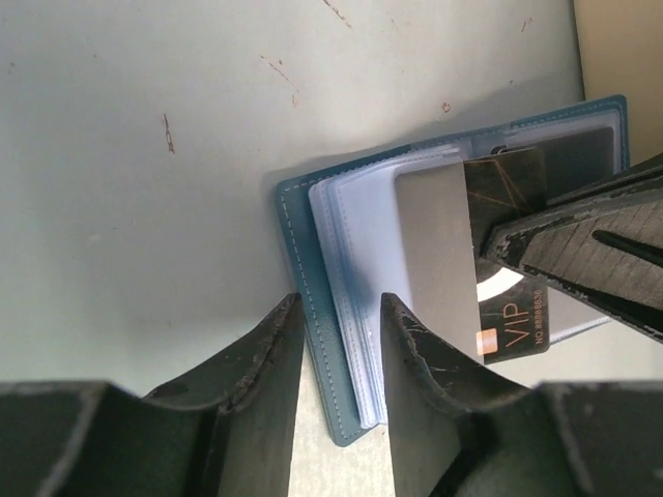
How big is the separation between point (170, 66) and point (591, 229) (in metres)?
0.142

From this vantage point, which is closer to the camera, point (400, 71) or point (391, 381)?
point (391, 381)

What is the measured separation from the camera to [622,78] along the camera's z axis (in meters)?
0.188

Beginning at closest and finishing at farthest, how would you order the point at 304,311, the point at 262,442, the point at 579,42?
1. the point at 262,442
2. the point at 304,311
3. the point at 579,42

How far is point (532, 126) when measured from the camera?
16.9cm

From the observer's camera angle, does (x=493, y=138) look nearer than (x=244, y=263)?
No

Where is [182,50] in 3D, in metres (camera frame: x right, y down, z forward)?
(-0.041, -0.055, 0.123)

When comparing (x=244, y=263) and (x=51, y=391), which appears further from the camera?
(x=244, y=263)

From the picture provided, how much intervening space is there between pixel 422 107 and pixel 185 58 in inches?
3.38

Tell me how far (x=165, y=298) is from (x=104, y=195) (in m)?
0.033

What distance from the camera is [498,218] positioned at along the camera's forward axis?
16.4 centimetres

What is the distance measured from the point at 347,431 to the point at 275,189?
9.6 centimetres

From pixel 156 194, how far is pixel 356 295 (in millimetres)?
73

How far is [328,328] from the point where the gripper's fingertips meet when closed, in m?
0.014

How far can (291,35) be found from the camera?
138 millimetres

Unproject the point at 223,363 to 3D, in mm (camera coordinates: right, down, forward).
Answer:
(-21, 23, 89)

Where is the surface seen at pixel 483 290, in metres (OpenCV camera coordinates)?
(0.059, 0.016, 0.171)

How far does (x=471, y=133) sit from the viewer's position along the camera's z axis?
0.170m

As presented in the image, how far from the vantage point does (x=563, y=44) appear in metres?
0.201

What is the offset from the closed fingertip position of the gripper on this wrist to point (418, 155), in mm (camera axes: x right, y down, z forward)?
(28, -51, 9)

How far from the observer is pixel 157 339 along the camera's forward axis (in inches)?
5.20

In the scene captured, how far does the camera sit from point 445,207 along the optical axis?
16.0cm

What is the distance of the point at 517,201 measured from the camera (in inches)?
6.42

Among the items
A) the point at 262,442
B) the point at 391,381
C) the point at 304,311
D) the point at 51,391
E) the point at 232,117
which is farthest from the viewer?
the point at 304,311

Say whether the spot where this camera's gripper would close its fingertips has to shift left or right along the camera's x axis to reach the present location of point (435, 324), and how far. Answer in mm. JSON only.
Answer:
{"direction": "right", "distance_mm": 37}

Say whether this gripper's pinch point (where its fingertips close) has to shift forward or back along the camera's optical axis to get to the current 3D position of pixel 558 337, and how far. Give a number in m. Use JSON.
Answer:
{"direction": "forward", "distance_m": 0.039}

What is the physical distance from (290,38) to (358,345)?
0.105m
